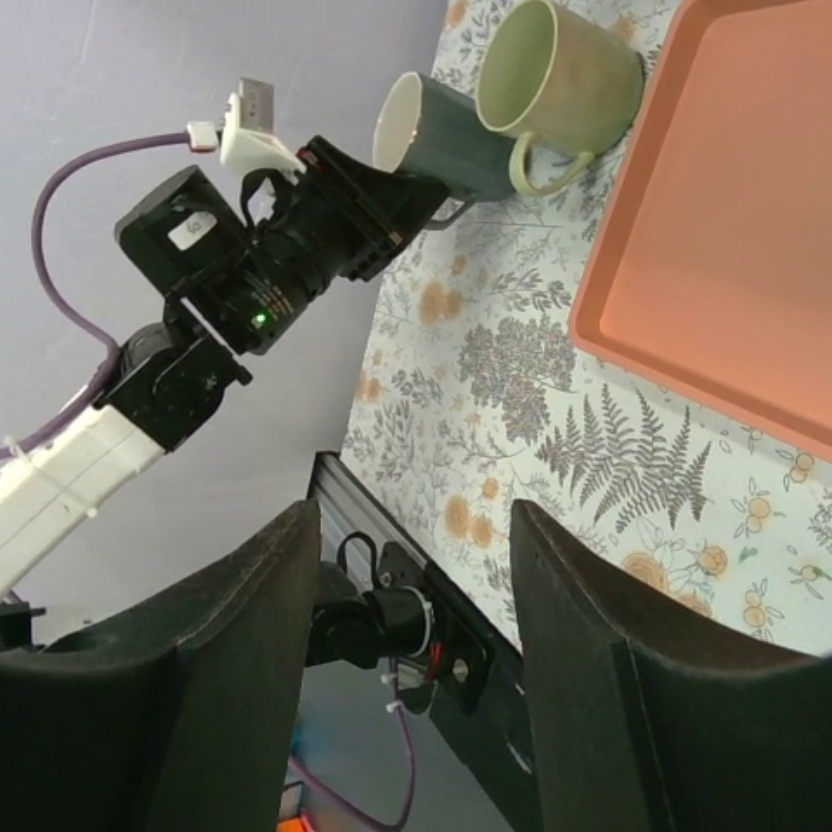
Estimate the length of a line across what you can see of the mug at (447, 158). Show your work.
Real span ~ 11.8 cm
Opposite edges: (389, 94), (486, 201)
Span in the image = sqrt((486 - 389)**2 + (201 - 94)**2) = 144 px
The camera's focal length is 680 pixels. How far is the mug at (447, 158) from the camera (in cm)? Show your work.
Distance from the camera = focal length * real span / span in the image = 680 * 11.8 / 144 = 55.7 cm
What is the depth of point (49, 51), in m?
0.612
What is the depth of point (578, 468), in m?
0.505
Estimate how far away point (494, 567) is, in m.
0.578
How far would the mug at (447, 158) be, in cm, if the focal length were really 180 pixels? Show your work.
Distance from the camera = focal length * real span / span in the image = 180 * 11.8 / 144 = 14.8 cm
